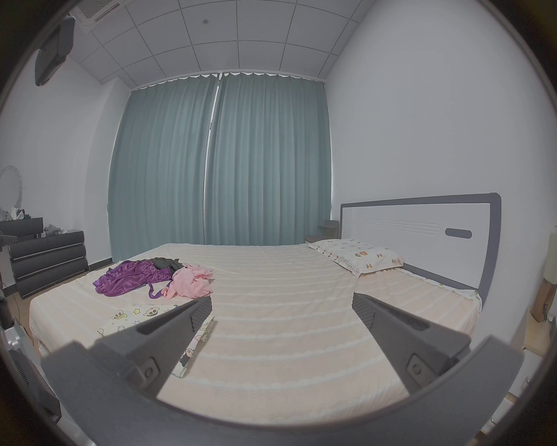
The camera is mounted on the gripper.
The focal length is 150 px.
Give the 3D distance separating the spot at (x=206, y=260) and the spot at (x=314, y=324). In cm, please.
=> around 86.4 centimetres
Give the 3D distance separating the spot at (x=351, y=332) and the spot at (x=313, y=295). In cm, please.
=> around 23.6 centimetres
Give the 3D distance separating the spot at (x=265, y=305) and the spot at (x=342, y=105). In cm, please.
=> around 218.6 centimetres
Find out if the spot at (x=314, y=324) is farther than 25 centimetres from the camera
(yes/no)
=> yes
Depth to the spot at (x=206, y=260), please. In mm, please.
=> around 1001 millimetres
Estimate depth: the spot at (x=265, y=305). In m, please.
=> around 0.512 metres
